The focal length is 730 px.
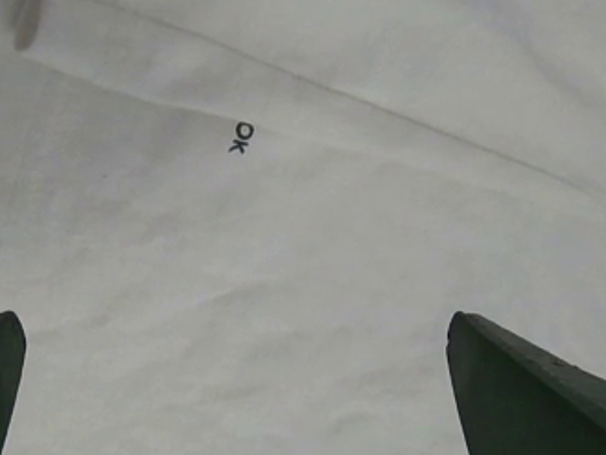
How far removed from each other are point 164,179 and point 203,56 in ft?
0.12

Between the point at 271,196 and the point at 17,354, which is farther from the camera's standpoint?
the point at 271,196

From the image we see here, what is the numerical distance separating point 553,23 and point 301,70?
96 millimetres

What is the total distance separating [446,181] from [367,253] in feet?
0.12

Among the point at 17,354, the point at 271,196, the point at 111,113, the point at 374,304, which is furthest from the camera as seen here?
the point at 374,304

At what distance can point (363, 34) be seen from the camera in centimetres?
21.5

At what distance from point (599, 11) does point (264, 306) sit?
0.504ft

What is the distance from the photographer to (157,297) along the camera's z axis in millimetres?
218

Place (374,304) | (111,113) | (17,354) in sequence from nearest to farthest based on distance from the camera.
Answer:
1. (17,354)
2. (111,113)
3. (374,304)

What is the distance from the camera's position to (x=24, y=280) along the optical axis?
0.20m

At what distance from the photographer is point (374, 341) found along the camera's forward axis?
27.3 centimetres

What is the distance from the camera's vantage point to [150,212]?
20.6 cm

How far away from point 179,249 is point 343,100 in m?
0.07

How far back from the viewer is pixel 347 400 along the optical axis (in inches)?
11.10

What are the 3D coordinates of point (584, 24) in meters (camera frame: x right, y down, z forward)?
(0.095, -0.069, 0.258)

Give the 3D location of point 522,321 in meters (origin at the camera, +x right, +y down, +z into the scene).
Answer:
(0.090, 0.039, 0.309)

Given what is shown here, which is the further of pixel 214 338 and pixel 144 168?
pixel 214 338

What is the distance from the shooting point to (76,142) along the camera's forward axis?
187 mm

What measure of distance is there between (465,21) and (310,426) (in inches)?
6.14

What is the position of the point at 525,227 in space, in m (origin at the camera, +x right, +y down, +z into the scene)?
(0.085, 0.000, 0.288)

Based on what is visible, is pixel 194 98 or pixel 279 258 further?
pixel 279 258

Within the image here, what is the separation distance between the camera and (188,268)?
219 millimetres

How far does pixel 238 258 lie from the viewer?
0.745 feet
